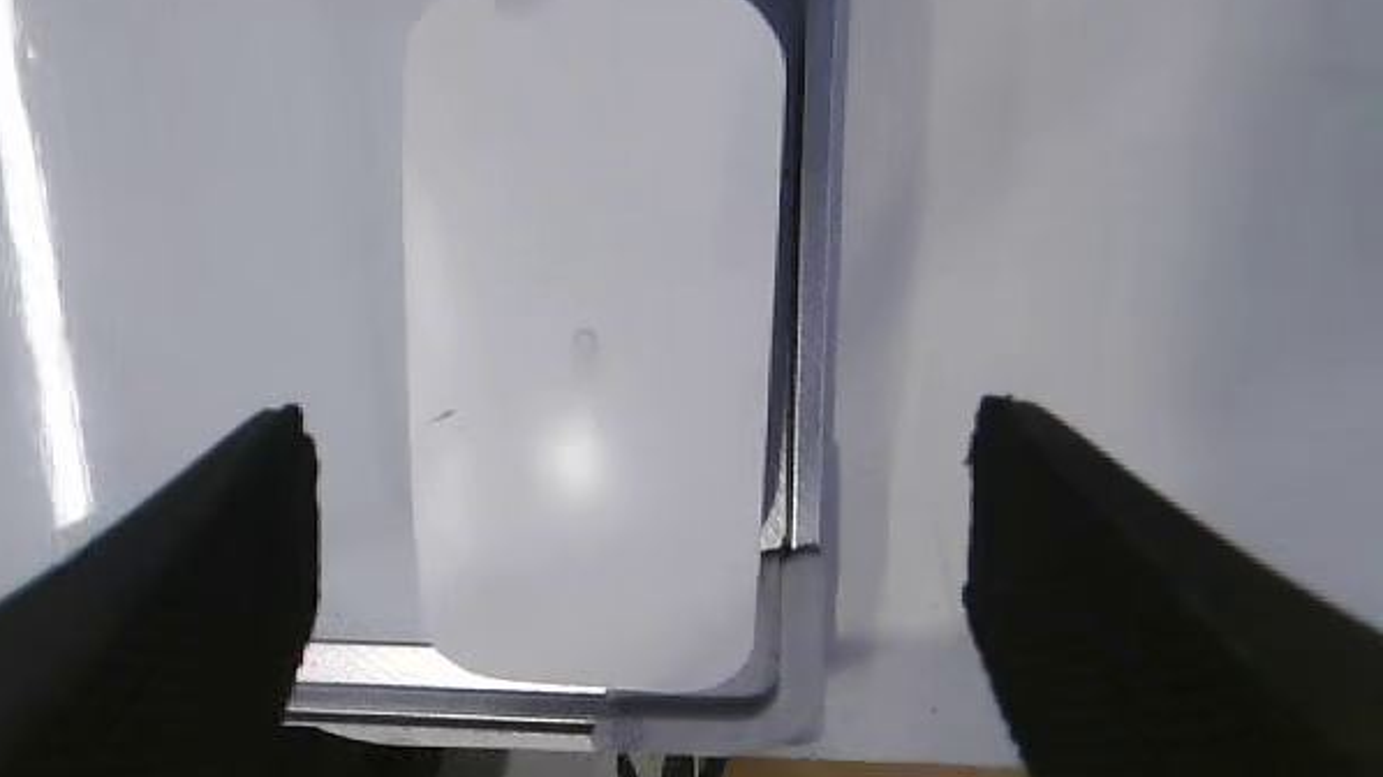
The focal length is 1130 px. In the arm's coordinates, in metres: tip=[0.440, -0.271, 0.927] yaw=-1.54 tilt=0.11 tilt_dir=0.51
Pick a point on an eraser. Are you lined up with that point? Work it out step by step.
Eraser: pixel (593, 338)
Spot straight below the gripper: (651, 252)
Error right in the picture: about -0.010 m
Error up in the picture: about -0.015 m
Picture right, in the arm's axes = (cos(yaw), sin(yaw)) = (cos(-1.54), sin(-1.54)) = (0.031, -1.000)
Picture up, in the arm's axes = (-sin(yaw), cos(yaw)) = (1.000, 0.031)
Move = error right * picture right + error up * picture up = -0.010 * (0.031, -1.000) + (-0.015) * (1.000, 0.031) = (-0.015, 0.010) m
Target = tip + move = (0.440, -0.271) + (-0.015, 0.010) = (0.425, -0.261) m
Length of the move = sqrt((-0.015)^2 + 0.010^2) = 0.018 m
Lined up (within 0.02 m)? 0.018 < 0.02, so yes
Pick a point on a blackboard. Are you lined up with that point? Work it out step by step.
Blackboard: pixel (181, 186)
Spot straight below the gripper: (651, 252)
Error right in the picture: about -0.096 m
Error up in the picture: about -0.001 m
Picture right, in the arm's axes = (cos(yaw), sin(yaw)) = (cos(-1.54), sin(-1.54)) = (0.031, -1.000)
Picture up, in the arm's axes = (-sin(yaw), cos(yaw)) = (1.000, 0.031)
Move = error right * picture right + error up * picture up = -0.096 * (0.031, -1.000) + (-0.001) * (1.000, 0.031) = (-0.004, 0.096) m
Target = tip + move = (0.440, -0.271) + (-0.004, 0.096) = (0.436, -0.175) m
Length of the move = sqrt((-0.004)^2 + 0.096^2) = 0.096 m
Lined up (within 0.02 m)? 0.096 >= 0.02, so no
